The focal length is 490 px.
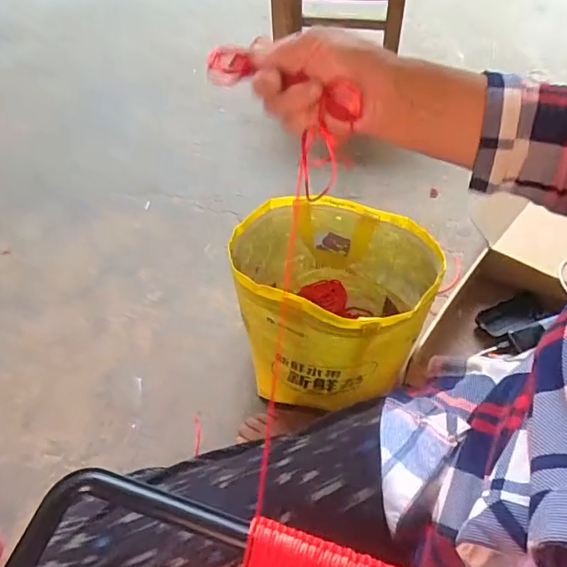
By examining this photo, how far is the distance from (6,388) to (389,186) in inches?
30.55

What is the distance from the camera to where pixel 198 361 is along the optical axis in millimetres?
811

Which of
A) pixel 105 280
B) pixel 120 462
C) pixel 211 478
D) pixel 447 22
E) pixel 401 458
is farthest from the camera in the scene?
pixel 447 22

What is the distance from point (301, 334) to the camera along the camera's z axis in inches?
23.84

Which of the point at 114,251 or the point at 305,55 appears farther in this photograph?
the point at 114,251

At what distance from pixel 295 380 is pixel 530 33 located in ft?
4.182

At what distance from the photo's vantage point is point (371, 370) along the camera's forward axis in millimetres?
640

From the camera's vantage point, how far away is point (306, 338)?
0.605 meters

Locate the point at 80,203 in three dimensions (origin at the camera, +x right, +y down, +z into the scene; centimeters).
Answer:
(-44.3, -17.6, 106.7)

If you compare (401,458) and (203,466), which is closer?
(401,458)

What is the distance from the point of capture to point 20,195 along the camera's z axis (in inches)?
42.07

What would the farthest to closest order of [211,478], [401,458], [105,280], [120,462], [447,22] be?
[447,22] → [105,280] → [120,462] → [211,478] → [401,458]

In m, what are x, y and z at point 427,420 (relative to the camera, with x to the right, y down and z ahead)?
(0.098, 0.093, 0.334)

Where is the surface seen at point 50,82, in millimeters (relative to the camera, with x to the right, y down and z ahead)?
(-664, -573, 1389)

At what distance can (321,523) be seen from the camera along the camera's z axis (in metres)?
0.313

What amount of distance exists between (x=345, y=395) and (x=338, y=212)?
0.258m

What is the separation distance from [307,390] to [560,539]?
1.581 ft

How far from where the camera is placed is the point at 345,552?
0.887 feet

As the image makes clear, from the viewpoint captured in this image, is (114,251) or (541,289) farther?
(114,251)

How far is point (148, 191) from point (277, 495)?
2.821ft

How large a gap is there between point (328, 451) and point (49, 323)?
2.317ft

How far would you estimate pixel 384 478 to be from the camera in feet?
1.036

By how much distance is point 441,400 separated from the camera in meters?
0.352
